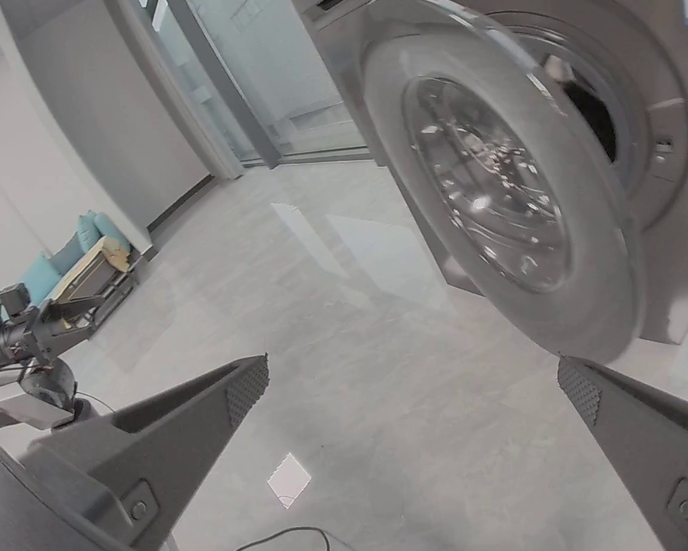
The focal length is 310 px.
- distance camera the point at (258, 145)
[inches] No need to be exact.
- 97 inches.
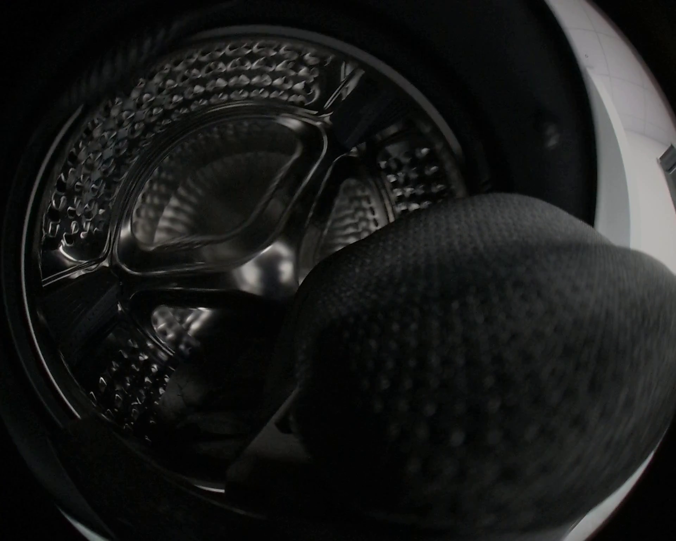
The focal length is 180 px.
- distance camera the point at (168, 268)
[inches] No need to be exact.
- 8 inches.
